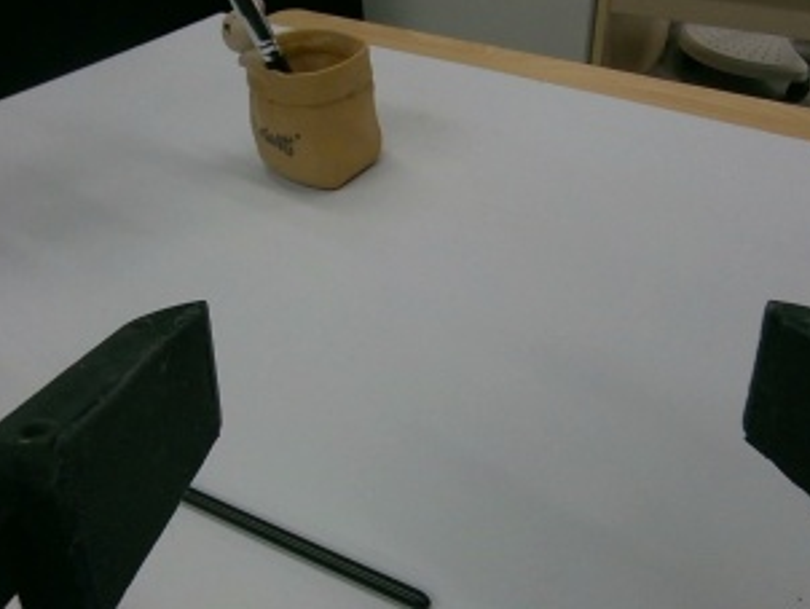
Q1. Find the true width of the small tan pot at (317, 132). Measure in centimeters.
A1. 7.7 cm

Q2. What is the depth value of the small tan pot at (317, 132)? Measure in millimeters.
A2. 345 mm

